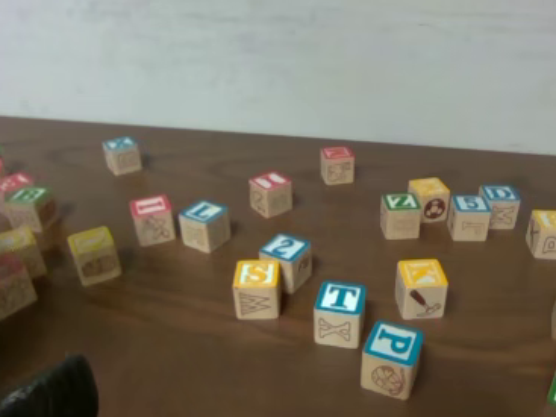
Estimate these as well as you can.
**Question:** If the image were wrongly displayed as its mirror image, which way would one look from the block at (x=393, y=348) to find the paler cube at (x=288, y=250), left or right?
**Answer:** Right.

**Question:** Compared with the spot now at the image centre, does the block at (x=393, y=348) slip out of the picture earlier or later when the camera turns left?
**Answer:** Earlier.

**Question:** Using a camera frame where z increases straight out from the lens, is the z value of the block at (x=393, y=348) larger than that of the green-bordered cube at (x=399, y=203)?
**Answer:** No.

**Question:** Suppose the lens is sharp at the distance of the block at (x=393, y=348). Is the green-bordered cube at (x=399, y=203) blurry from being in front of the focus or behind the focus?
**Answer:** Behind the focus.

**Question:** Scanning the image from left to right, is the green-bordered cube at (x=399, y=203) passed before the paler cube at (x=288, y=250)?
**Answer:** No.

